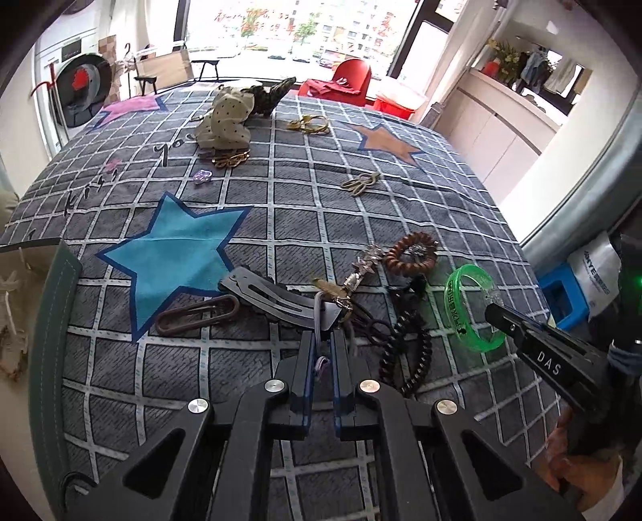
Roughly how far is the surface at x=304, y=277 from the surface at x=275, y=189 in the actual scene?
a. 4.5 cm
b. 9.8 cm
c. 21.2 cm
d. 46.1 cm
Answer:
b. 9.8 cm
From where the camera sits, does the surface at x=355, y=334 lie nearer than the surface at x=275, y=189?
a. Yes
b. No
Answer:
a. Yes
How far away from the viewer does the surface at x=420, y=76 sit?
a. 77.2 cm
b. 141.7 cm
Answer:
b. 141.7 cm
